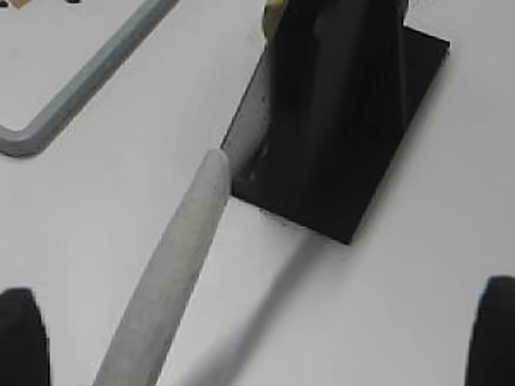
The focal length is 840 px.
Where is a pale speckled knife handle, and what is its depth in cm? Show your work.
Position in the image: (138, 350)
Endpoints: (131, 302), (179, 321)
Size in the image = √((179 − 131)² + (321 − 302)²) = 52 px
Real size ≈ 1.8 cm
Distance = focal length × real size / size in the image = 840 × 1.8 / 52 = 29.1 cm
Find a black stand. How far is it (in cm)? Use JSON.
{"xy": [351, 72], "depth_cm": 39.2}
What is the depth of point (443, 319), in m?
0.374
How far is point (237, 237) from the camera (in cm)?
39.3
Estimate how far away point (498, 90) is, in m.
0.467
